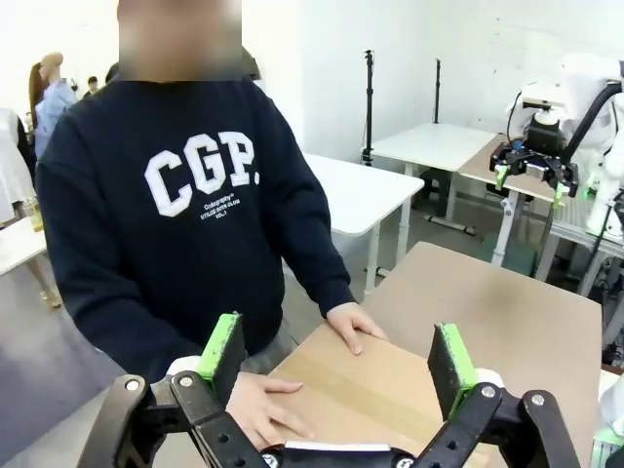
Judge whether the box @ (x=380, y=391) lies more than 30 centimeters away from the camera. Yep.
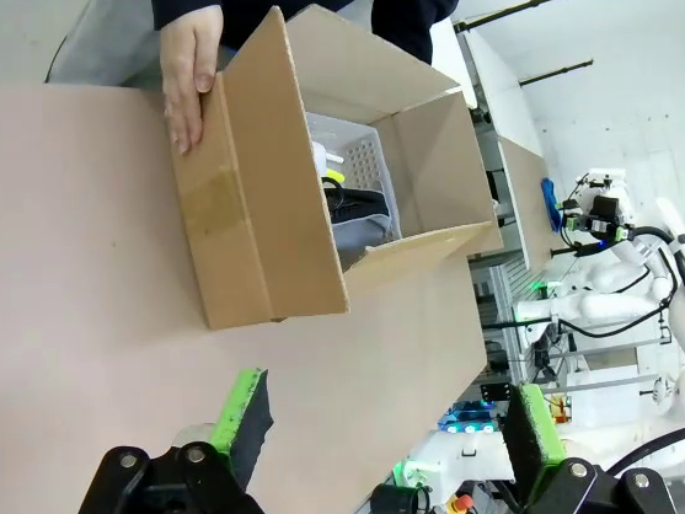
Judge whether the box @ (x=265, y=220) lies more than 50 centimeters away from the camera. Nope.
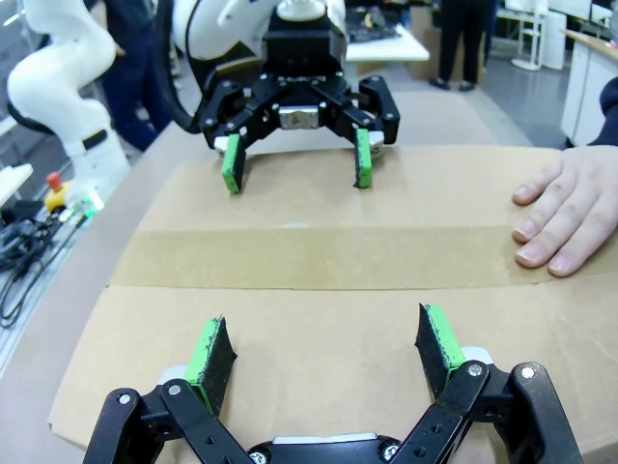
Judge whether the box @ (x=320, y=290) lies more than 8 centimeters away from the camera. Yep.
